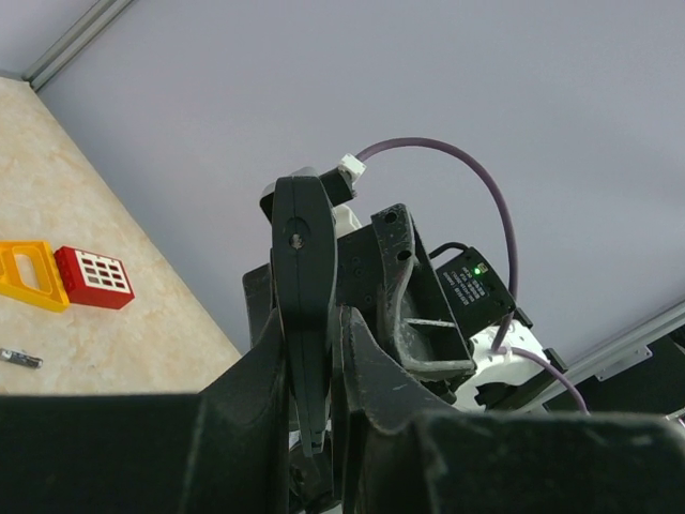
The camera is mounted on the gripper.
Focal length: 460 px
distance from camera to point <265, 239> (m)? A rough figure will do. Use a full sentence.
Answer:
The picture puts point <265, 239> at a depth of 0.87 metres.
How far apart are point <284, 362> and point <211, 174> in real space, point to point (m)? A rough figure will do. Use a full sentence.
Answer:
From point <284, 362> to point <211, 174> it is 0.79 metres.
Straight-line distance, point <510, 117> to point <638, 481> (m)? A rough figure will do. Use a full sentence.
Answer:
The direct distance between point <510, 117> and point <638, 481> works out to 0.85 metres.
